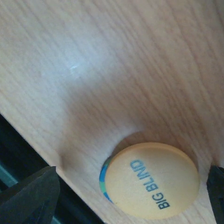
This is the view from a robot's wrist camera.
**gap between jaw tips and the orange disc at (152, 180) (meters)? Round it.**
about 0.01 m

